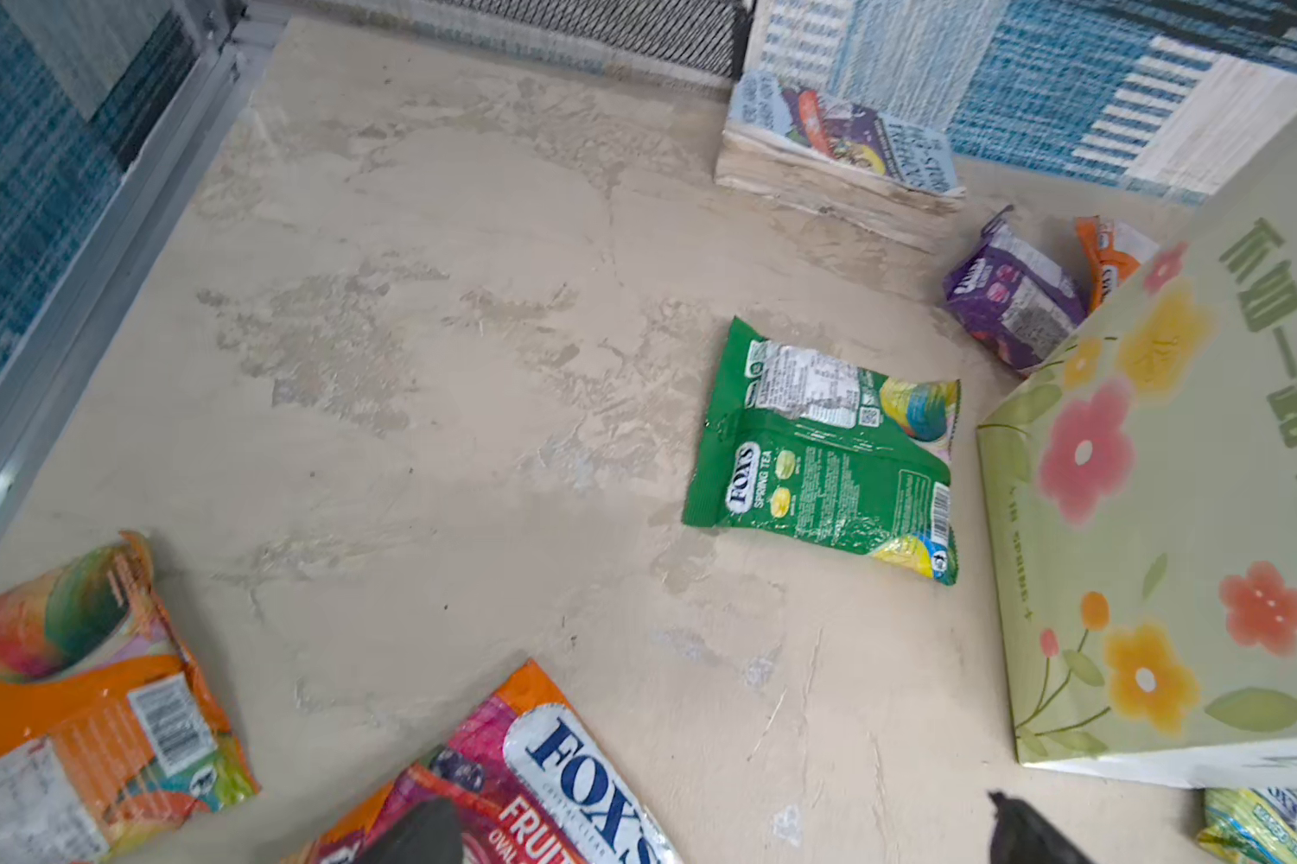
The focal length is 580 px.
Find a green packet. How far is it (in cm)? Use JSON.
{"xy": [824, 441], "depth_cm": 35.3}
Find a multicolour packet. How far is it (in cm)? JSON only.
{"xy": [81, 746], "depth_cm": 21.7}
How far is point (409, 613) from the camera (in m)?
0.29
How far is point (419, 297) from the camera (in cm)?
36.7
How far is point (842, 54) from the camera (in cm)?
51.9
